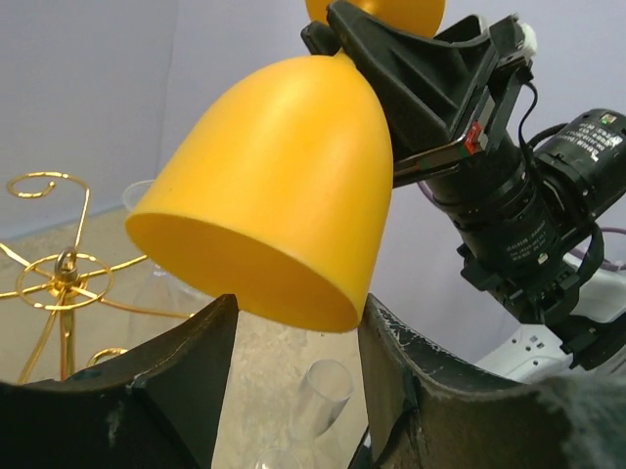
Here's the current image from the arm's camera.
[request] distance from camera to the point at column 175, row 67?
Options: 83.6 cm | 40.2 cm
[reply] 83.6 cm
[request] I want to know how far the point at column 124, row 275 is from the camera.
Options: 71.5 cm | 36.9 cm
[reply] 71.5 cm
[request] What's the depth of the point at column 380, row 198 in this frame?
Options: 12.9 cm | 19.3 cm | 28.8 cm
[reply] 12.9 cm
[request] Camera distance of the point at column 412, row 229?
Options: 41.7 cm | 72.8 cm | 221.8 cm | 127.0 cm
[reply] 72.8 cm
[request] From the camera, how far is the point at column 18, row 42?
Options: 128.6 cm | 57.9 cm | 86.3 cm
[reply] 57.9 cm
